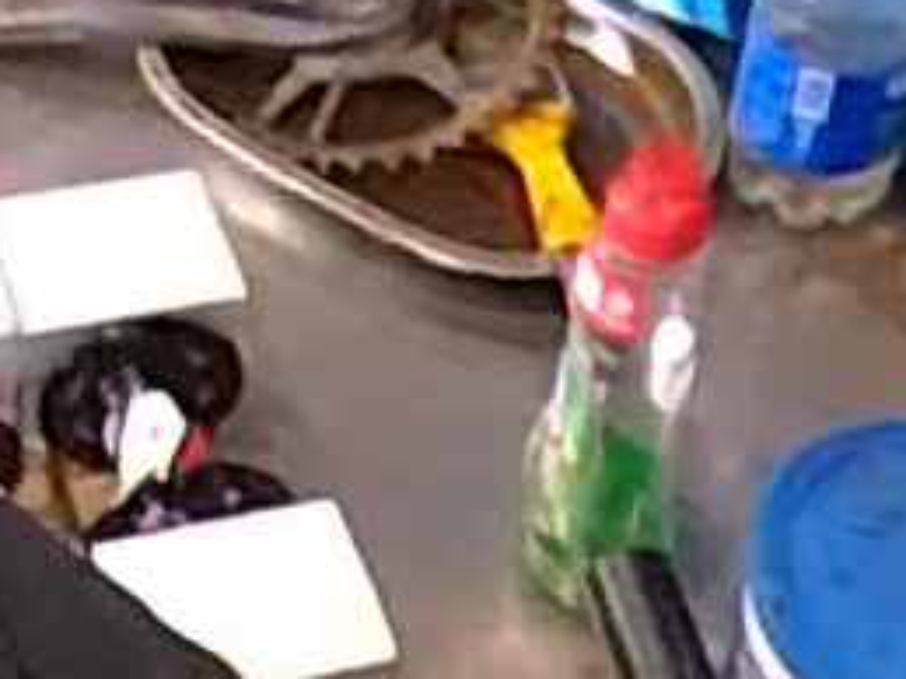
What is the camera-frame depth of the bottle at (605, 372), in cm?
72.1
